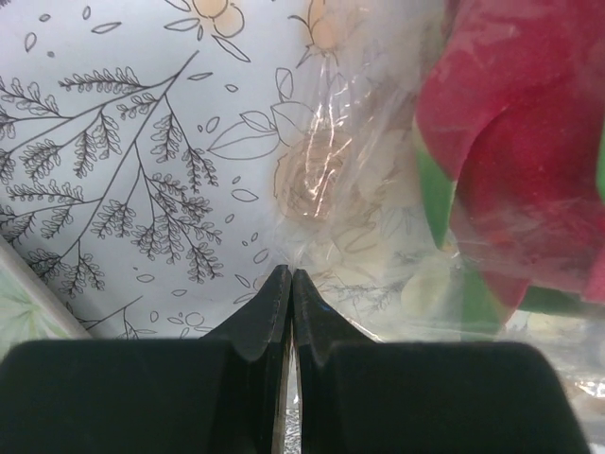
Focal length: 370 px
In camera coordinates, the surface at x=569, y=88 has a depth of 8.7 cm.
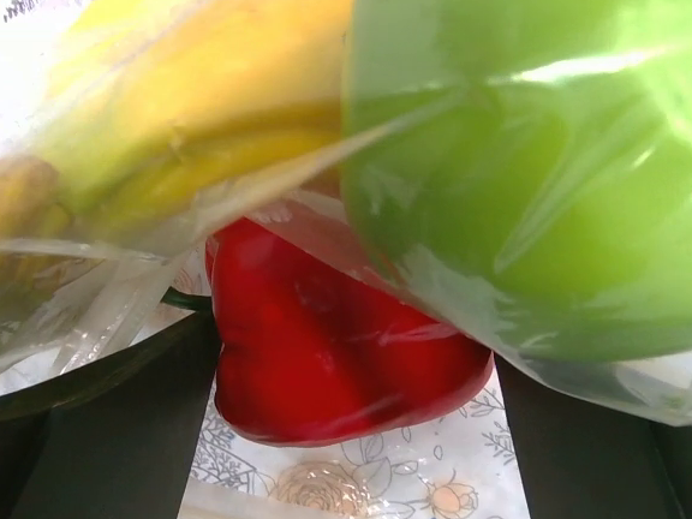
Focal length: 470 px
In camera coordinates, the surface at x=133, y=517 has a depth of 9.4 cm.
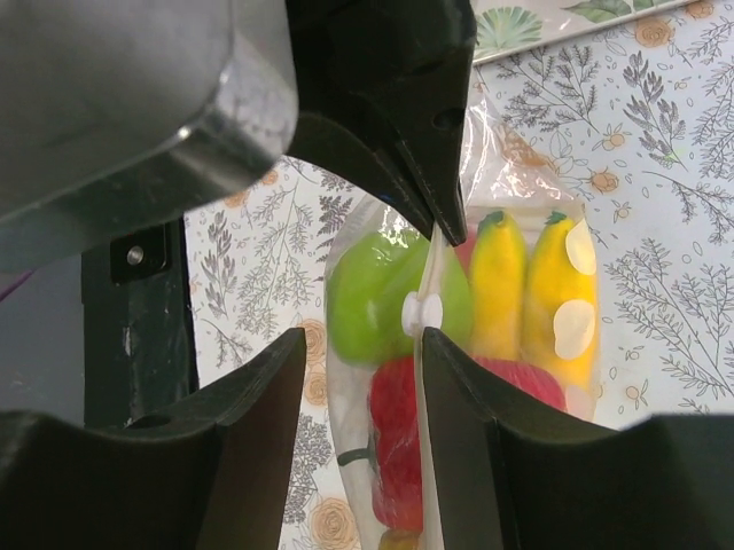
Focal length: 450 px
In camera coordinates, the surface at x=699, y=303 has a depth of 32.0 cm.
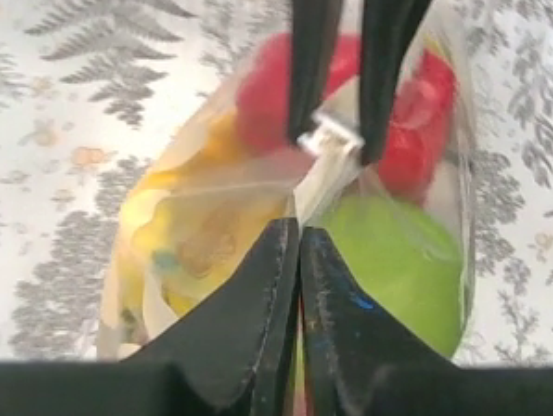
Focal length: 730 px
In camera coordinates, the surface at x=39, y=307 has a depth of 40.5 cm.
